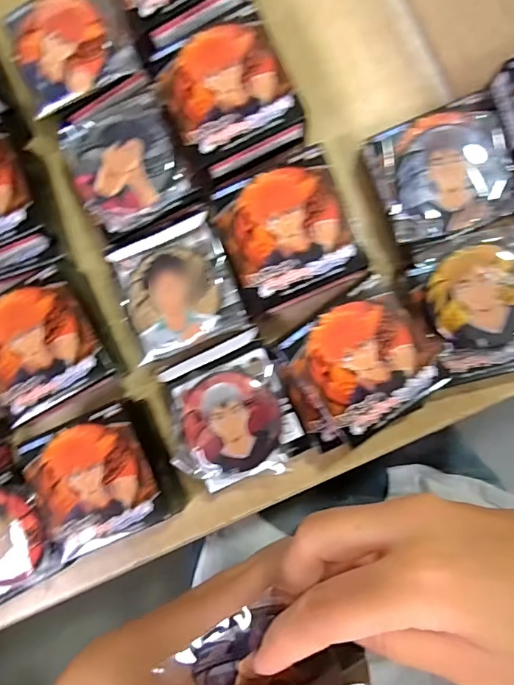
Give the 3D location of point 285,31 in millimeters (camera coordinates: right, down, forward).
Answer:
(18, -192, 296)

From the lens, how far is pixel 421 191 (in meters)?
0.25

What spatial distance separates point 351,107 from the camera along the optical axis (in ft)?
0.94

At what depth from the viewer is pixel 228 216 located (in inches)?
9.73

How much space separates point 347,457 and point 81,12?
303 mm

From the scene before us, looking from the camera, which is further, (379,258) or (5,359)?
(379,258)

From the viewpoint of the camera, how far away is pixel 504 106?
0.25m

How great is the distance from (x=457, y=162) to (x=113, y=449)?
24.0 centimetres

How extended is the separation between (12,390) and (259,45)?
228 mm

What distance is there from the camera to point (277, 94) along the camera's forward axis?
0.826 feet

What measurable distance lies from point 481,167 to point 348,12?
139 millimetres

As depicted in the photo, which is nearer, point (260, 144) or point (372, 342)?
point (372, 342)

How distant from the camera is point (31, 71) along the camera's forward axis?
282 millimetres

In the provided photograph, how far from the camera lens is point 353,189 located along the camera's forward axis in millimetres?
283

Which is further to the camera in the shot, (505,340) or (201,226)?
(201,226)

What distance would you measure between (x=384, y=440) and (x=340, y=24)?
260 mm

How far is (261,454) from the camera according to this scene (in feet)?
0.82

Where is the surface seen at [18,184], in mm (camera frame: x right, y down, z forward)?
(-131, -86, 262)

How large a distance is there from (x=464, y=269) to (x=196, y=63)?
181 mm

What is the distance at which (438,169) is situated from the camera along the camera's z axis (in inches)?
9.76

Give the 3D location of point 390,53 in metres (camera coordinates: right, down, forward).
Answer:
(0.083, -0.177, 0.290)
